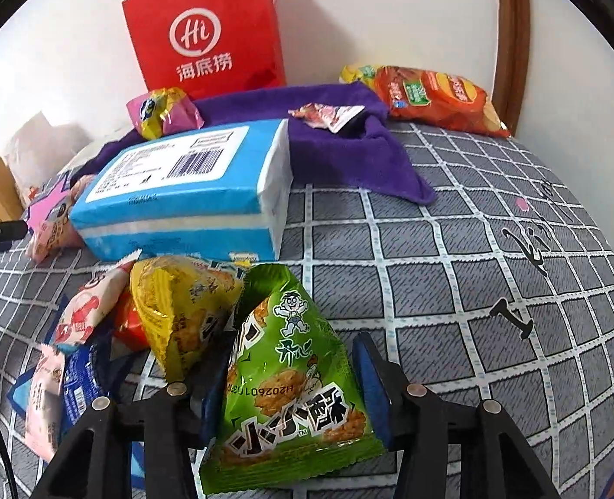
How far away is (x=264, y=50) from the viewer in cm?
31.0

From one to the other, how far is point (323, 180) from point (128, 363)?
189mm

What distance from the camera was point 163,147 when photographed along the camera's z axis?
0.163 metres

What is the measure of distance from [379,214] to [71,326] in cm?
20.9

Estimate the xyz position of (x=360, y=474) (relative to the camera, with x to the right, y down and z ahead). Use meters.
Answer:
(0.022, 0.087, 0.076)

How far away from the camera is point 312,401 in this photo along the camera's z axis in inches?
3.09

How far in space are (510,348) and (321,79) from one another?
52.0cm

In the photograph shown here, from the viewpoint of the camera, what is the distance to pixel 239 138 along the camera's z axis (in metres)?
0.153

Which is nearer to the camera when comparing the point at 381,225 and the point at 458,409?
the point at 458,409

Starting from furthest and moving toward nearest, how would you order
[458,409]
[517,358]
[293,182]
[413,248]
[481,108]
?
[481,108], [293,182], [413,248], [517,358], [458,409]

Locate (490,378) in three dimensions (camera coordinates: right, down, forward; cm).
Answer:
(9.0, 6.0, 9.5)

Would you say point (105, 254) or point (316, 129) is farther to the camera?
point (316, 129)

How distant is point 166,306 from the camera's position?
0.083 m

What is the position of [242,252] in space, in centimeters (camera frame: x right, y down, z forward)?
(-3.8, 0.1, 15.3)

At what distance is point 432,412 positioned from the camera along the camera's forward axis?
0.060m

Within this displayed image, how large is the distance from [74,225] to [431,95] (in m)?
0.404

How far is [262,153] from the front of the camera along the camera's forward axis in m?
0.138

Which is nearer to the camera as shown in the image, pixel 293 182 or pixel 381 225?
pixel 381 225

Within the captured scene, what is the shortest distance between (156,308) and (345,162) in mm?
166

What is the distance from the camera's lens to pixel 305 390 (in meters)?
0.080

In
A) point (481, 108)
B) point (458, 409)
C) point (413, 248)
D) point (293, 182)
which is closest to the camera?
point (458, 409)

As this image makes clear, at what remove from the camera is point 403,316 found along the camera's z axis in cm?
12.7

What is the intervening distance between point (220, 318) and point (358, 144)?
6.20 inches
